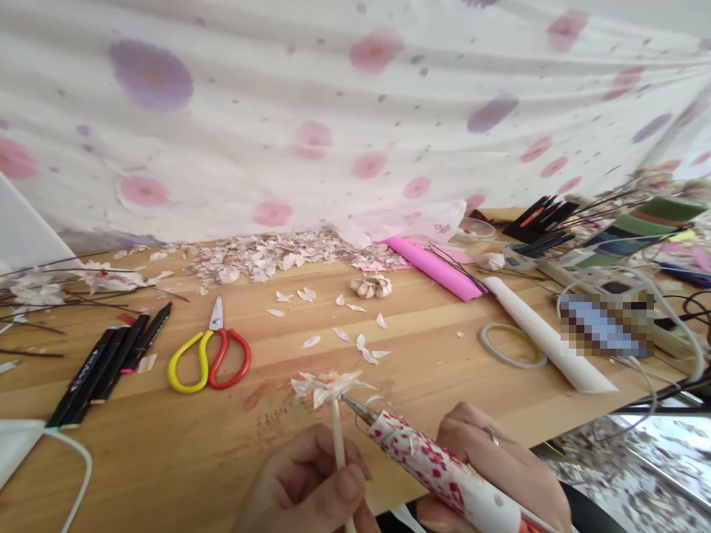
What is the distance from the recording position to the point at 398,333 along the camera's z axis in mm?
409

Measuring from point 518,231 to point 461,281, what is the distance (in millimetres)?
417

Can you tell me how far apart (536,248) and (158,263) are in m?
0.854

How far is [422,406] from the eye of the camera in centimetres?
32.2

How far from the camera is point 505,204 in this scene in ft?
2.939

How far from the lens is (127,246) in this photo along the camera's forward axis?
0.421m

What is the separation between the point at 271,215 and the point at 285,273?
194mm

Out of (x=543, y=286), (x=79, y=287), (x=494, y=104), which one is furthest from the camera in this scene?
(x=543, y=286)

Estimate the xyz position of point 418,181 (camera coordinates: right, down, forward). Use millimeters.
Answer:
(149, -284, 636)

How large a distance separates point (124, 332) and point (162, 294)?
97mm

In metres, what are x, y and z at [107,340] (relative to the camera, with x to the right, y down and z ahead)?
(-0.349, 0.139, 0.266)

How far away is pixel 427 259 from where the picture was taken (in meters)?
0.577

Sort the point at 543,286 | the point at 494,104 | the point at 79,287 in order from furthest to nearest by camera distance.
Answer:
1. the point at 543,286
2. the point at 494,104
3. the point at 79,287

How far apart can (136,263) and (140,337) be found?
0.233 metres

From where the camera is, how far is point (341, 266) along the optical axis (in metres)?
0.516

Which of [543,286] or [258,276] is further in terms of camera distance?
[543,286]

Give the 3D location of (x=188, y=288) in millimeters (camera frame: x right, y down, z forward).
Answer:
(-309, 55, 380)

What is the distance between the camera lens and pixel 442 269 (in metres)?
0.557

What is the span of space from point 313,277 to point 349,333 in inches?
6.40

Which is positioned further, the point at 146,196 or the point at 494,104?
the point at 494,104

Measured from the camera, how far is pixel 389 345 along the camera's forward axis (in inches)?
15.07

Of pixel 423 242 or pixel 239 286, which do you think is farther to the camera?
pixel 423 242

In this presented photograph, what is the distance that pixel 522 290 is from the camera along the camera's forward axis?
0.592 meters
